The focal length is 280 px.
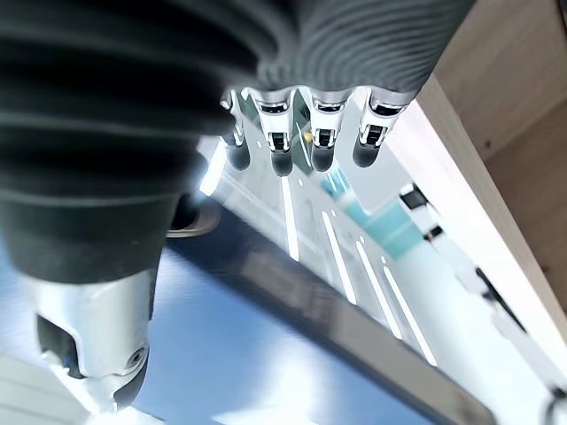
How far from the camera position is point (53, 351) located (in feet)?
0.249

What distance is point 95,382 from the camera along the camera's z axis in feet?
0.280

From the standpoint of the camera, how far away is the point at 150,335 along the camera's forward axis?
0.720 feet

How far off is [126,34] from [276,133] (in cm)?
11.5

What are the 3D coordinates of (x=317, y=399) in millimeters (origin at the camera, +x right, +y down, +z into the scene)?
(48, 176, 282)

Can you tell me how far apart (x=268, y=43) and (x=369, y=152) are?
4.81 inches

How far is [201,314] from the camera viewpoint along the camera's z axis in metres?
0.209

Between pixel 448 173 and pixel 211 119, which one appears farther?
pixel 448 173

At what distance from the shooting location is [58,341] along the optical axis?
74 millimetres

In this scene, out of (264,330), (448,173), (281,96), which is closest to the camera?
(281,96)

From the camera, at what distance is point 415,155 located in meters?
0.229

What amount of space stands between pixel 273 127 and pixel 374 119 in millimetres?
52

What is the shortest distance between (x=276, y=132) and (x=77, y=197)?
0.121 meters

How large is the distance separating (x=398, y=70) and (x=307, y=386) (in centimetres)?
27.4

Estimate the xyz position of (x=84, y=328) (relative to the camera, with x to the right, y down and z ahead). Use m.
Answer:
(-0.046, 0.025, 0.069)

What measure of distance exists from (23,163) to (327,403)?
1.054 feet

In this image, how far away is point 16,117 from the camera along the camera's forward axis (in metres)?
0.045

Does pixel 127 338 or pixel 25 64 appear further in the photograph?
pixel 127 338

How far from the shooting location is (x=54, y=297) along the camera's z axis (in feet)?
0.204

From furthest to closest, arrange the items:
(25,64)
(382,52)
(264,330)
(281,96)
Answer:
(264,330), (281,96), (382,52), (25,64)

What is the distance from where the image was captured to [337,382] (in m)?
0.262

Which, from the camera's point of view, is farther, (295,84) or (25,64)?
(295,84)

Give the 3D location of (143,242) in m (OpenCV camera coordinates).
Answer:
(-0.030, 0.004, 0.065)
